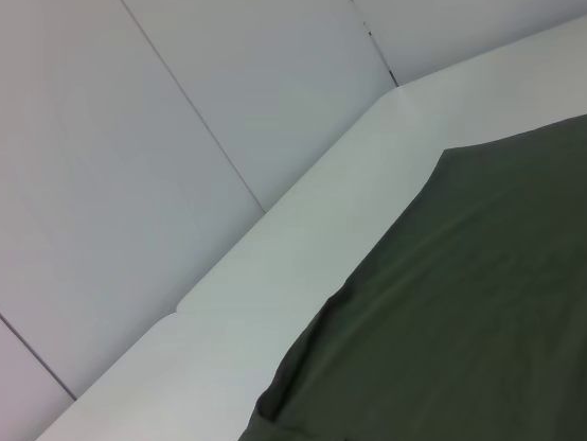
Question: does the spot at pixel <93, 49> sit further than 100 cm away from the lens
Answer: No.

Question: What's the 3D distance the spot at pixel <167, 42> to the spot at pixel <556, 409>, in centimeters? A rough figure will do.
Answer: I'd say 73 cm.

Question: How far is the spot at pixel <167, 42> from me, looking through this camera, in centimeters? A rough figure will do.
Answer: That's 90 cm.

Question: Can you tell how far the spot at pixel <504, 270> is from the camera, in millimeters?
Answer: The camera is 482 mm from the spot at pixel <504, 270>.

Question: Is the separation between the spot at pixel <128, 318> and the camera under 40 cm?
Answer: No.

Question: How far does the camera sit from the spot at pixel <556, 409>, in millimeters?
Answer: Depth: 344 mm.

